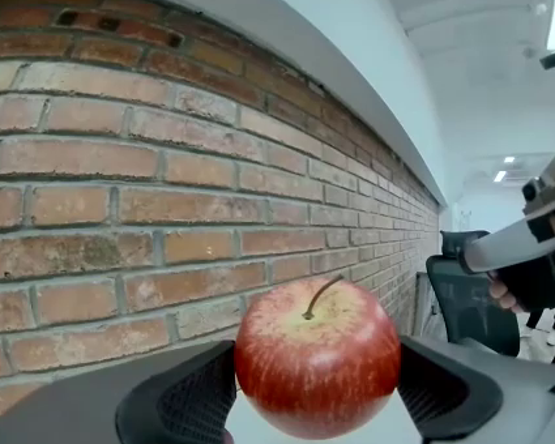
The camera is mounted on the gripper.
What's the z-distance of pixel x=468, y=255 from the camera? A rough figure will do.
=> around 0.11 m
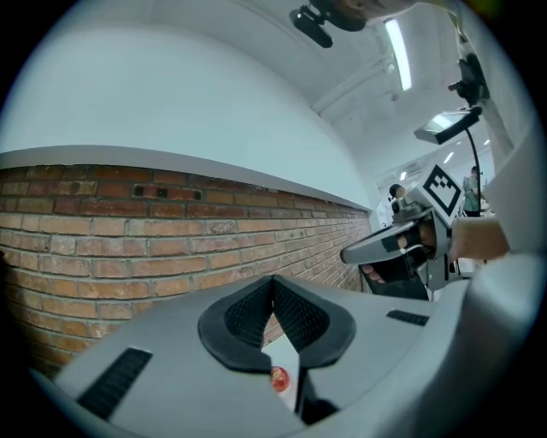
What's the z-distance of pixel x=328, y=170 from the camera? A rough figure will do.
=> around 0.93 m
